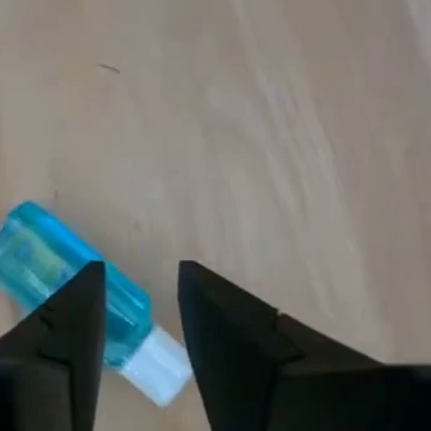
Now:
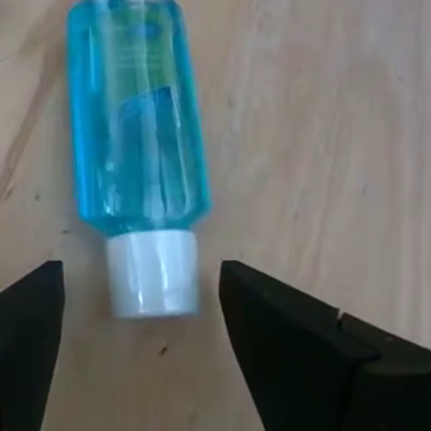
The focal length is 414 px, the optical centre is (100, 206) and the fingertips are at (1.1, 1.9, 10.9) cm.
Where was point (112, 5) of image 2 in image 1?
[3, 243]
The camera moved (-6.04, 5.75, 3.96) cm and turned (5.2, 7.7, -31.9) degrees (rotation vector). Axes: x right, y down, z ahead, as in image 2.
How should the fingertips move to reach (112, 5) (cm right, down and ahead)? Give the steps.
In image 1: (3, 243)
Lens distortion: small
With the camera's turn undone = (3, 243) rotated by (-5.2, -7.7, 31.9) degrees = (-72, 206)
Disparity in y = 206 − 5 = 201 px
Pixels from centre = 206 − 206 = 0 px
Depth = (focal length × move down − pixels from centre × move ahead) / disparity = (414 × 5.75 − 0 × 3.96) / 201 = (2380.5 − 0) / 201 = 2380.5 / 201 = 11.8 cm
Right of the camera = (x − centre x) × depth / focal length = (112 − 100) × 11.8 / 414 = 0.3 cm
Down from the camera = (y − centre y) × depth / focal length = (5 − 206) × 11.8 / 414 = -5.7 cm
From the fingertips = (right, down, depth) − fingertips = (0.3, -5.7, 11.8) − (1.1, 1.9, 10.9) = (-0.8, -7.6, 0.9) cm
Between the fingers? no
